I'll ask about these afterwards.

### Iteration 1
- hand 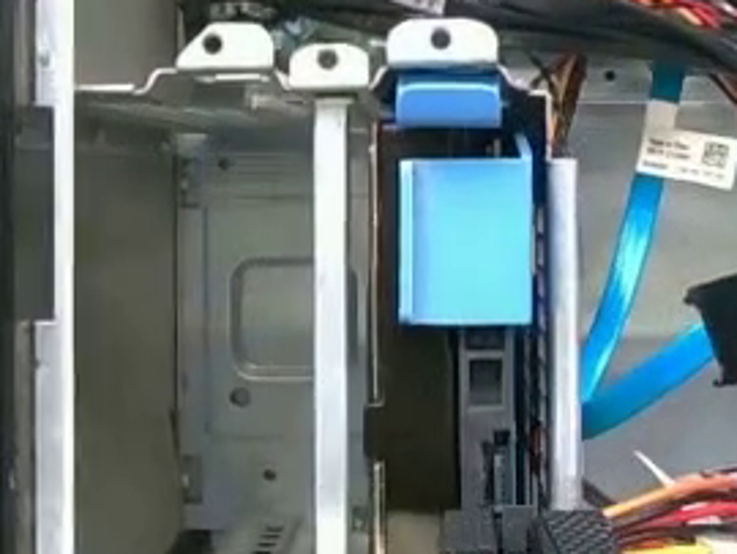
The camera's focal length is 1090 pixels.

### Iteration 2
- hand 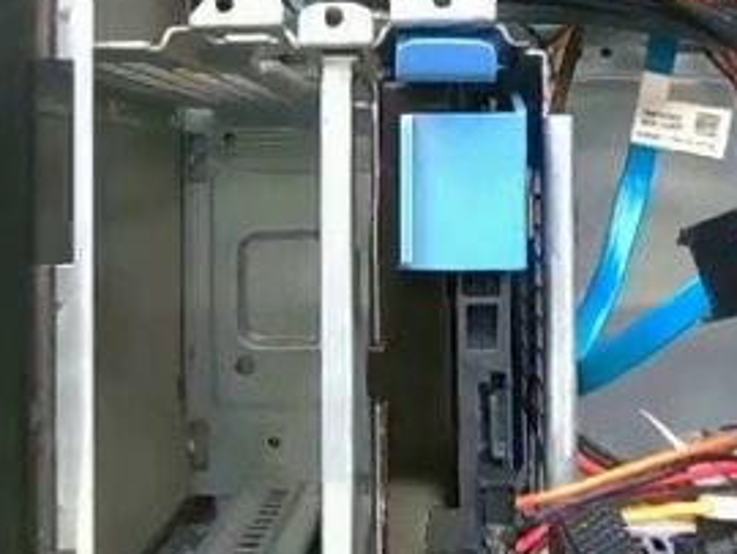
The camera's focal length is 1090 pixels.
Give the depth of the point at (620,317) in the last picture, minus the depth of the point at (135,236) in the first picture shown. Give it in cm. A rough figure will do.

5 centimetres

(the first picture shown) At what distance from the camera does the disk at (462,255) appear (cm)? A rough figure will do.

Roughly 17 centimetres

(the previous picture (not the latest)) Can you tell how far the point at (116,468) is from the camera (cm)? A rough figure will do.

Roughly 26 centimetres

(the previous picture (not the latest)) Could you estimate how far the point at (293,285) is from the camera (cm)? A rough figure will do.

Roughly 33 centimetres

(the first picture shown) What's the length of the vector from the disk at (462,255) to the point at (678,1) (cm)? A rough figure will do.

Roughly 12 centimetres

